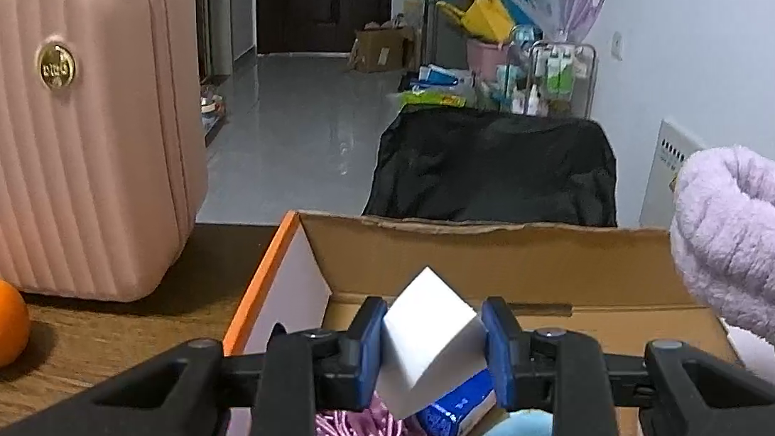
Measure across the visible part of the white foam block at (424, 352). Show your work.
Real size ≈ 2.7 cm
Edges: (385, 314), (458, 386)
Size in the image = √((458 − 385)² + (386 − 314)²) = 103 px
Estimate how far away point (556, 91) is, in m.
1.788
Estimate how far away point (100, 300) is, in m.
0.331
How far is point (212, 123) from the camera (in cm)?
272.0
